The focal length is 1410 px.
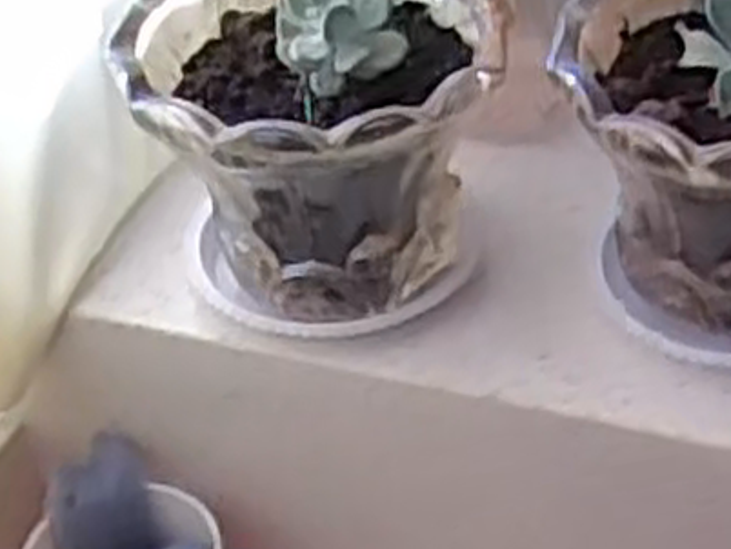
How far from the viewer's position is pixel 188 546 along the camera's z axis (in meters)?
0.684

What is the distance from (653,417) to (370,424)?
132mm

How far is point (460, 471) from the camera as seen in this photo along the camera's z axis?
24.71 inches

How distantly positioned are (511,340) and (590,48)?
0.418 feet

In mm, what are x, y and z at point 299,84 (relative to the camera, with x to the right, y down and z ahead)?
(-26, -76, 577)

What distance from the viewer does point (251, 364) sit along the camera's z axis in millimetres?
633

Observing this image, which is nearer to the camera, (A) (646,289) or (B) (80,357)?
(A) (646,289)

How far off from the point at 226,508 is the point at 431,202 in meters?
0.219

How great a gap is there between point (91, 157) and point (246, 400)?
0.460 ft

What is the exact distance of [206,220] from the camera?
25.70 inches

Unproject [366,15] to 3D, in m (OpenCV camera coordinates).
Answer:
(0.001, -0.101, 0.560)

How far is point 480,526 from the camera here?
64.6cm

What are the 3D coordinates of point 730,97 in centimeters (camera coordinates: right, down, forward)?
(14.1, -6.9, 54.0)

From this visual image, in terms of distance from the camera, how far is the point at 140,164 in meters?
0.683

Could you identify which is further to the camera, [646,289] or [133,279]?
[133,279]

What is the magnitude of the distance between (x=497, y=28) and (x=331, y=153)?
0.337 ft

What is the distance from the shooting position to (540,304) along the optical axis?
24.66 inches

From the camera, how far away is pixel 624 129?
0.513 meters

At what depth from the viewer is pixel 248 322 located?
62.0 centimetres

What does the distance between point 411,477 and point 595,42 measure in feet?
0.697
